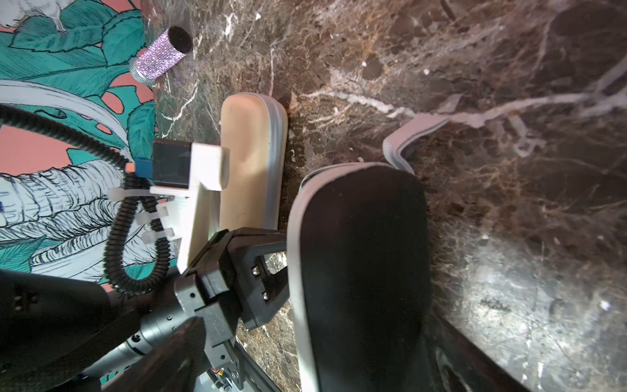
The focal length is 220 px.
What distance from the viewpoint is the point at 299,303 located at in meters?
0.089

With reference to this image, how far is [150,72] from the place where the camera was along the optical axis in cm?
42.4

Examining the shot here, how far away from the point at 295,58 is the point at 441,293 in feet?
0.721

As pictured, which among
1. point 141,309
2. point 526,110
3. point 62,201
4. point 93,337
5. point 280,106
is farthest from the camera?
point 62,201

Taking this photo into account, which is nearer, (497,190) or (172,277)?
(497,190)

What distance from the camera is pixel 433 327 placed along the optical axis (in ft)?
0.270

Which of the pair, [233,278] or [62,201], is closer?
[233,278]

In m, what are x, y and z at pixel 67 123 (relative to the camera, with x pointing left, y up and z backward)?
(0.521, 0.156, -0.471)

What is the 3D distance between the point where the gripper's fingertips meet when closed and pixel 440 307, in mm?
102

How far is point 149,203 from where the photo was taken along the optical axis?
15.7 cm

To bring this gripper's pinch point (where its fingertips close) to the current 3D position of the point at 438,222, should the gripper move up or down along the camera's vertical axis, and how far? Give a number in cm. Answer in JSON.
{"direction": "up", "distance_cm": 3.8}

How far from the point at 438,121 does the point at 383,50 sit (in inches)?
2.42

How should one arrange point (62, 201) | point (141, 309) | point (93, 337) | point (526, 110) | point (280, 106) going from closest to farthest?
point (526, 110), point (93, 337), point (141, 309), point (280, 106), point (62, 201)

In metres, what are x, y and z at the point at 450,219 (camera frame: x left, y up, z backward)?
(-0.089, -0.011, -0.138)

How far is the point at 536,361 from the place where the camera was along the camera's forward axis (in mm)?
119

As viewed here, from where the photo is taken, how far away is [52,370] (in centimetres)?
11.1

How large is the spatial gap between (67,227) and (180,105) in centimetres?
37.0

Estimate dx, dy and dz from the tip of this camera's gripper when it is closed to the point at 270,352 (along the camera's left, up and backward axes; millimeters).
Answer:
(63, -155, -226)

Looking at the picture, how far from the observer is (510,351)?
12.6 cm

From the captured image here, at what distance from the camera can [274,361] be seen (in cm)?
31.5

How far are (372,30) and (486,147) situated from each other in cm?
10.6

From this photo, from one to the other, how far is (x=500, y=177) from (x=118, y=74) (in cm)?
74.6

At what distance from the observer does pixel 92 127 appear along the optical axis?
1.640 ft

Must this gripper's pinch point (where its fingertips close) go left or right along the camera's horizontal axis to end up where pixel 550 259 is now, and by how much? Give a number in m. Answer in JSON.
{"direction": "right", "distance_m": 0.116}

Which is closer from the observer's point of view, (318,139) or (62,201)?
(318,139)

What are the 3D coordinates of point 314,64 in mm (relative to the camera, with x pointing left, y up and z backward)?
(-4, 113, -194)

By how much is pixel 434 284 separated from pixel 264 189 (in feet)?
0.540
